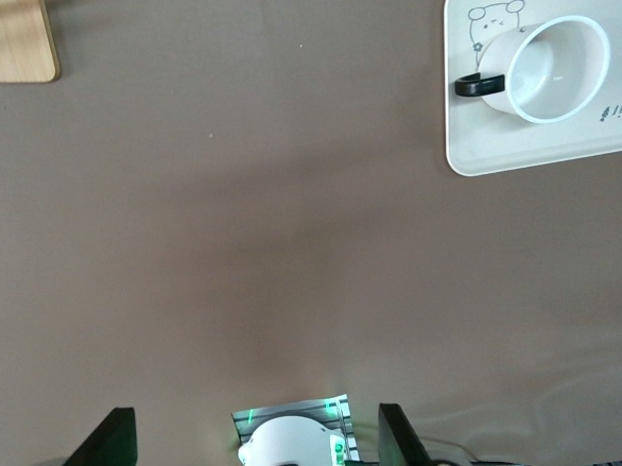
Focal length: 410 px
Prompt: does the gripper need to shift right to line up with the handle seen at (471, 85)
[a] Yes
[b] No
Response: a

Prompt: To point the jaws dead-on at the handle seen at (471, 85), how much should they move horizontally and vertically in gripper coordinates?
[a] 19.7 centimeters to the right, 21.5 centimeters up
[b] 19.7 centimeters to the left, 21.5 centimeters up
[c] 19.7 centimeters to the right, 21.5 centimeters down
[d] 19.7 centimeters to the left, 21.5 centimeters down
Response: a

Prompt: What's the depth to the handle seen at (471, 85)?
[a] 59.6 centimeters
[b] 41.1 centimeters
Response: b

